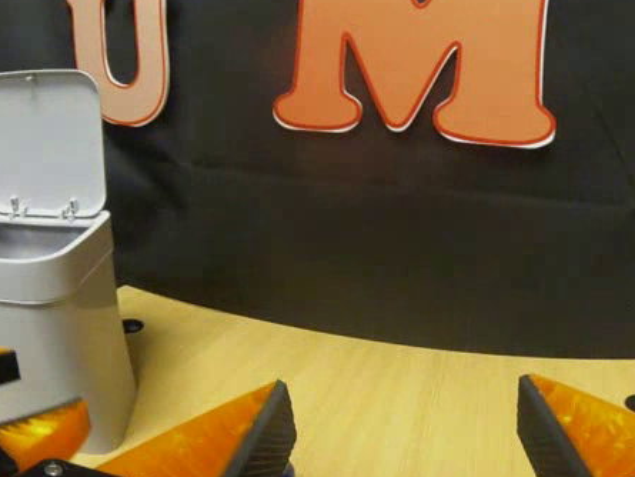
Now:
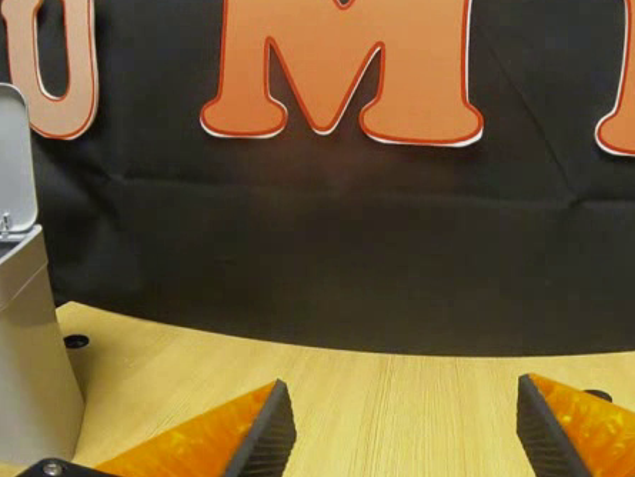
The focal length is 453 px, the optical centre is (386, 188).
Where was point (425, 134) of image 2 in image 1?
[498, 135]
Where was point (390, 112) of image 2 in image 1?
[464, 111]
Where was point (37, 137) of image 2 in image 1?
[106, 124]
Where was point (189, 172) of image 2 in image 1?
[258, 163]
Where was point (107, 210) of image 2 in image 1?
[173, 198]
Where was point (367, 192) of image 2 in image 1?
[437, 190]
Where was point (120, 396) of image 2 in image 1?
[171, 383]
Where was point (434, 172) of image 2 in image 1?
[504, 172]
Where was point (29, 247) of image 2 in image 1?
[96, 234]
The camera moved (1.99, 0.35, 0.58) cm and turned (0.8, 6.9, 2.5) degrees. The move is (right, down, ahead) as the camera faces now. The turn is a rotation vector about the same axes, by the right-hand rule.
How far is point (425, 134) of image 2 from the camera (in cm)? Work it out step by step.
In image 1: (498, 135)
Lens distortion: too large to triangulate
Estimated depth ≈ 52.3 cm
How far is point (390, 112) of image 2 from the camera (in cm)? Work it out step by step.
In image 1: (464, 111)
Lens distortion: too large to triangulate
Estimated depth ≈ 51.8 cm
